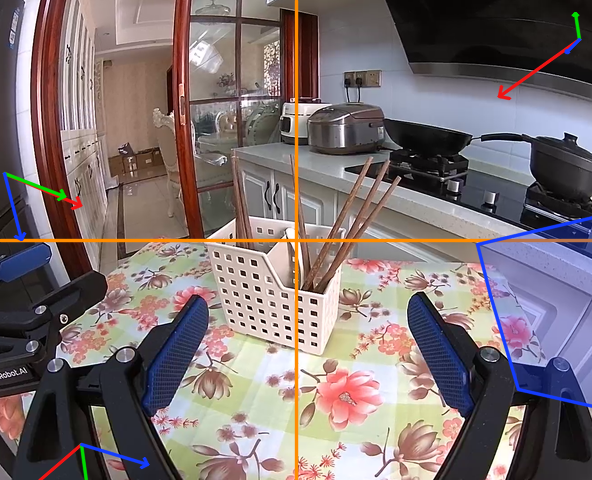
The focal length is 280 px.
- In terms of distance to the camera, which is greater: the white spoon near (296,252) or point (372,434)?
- The farther one is the white spoon near (296,252).
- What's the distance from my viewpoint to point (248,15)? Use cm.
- 116.2 cm.
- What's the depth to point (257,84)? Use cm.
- Around 137.7 cm.
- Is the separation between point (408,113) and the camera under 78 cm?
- no
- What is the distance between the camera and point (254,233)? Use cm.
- I'd estimate 35.5 cm.
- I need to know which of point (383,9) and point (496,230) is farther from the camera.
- I think point (383,9).
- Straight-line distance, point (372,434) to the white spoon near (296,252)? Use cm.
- approx 22.2 cm
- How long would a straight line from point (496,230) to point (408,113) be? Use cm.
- Roughly 83.0 cm.
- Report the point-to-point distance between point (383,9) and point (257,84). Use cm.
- Looks like 80.2 cm.
